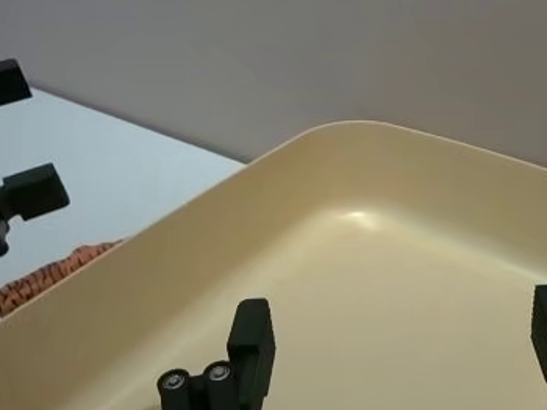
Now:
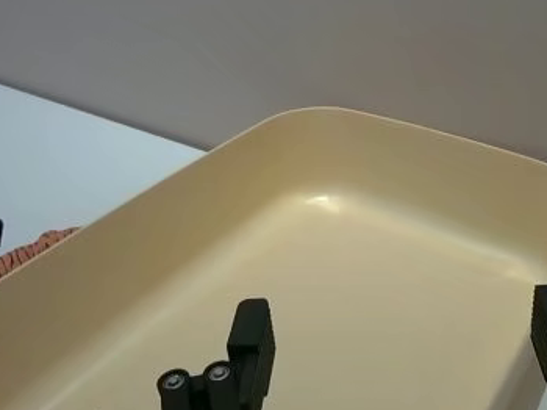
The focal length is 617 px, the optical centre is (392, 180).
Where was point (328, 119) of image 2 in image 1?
[367, 133]
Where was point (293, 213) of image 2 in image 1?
[328, 229]
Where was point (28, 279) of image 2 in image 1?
[61, 299]
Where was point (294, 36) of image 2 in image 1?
[334, 47]
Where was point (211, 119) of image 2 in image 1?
[246, 129]
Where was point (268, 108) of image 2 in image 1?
[304, 120]
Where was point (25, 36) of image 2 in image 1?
[63, 42]
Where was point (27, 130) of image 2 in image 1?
[63, 137]
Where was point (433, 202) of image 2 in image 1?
[475, 222]
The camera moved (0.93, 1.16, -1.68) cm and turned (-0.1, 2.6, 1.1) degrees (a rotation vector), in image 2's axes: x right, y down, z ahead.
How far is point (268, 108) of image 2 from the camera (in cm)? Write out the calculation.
Match in image 1: (304, 120)
Lens distortion: small
With the camera's turn undone = (304, 120) rotated by (0.1, -2.6, -1.1) degrees = (274, 120)
Parallax in y = 120 − 108 = 12 px
Pixels from centre = 120 − 180 = -60 px
Depth = (focal length × move down − pixels from centre × move ahead) / parallax = (617 × 1.16 − (-60) × (-1.68)) / 12 = (715.72 − 100.8) / 12 = 614.92 / 12 = 51.2 cm
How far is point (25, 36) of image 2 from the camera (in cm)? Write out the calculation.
Match in image 1: (63, 42)
Lens distortion: small
With the camera's turn undone = (63, 42) rotated by (0.1, -2.6, -1.1) degrees = (23, 44)
Parallax in y = 44 − 36 = 8 px, too small to triangulate
Estimated depth ≈ 63.7 cm
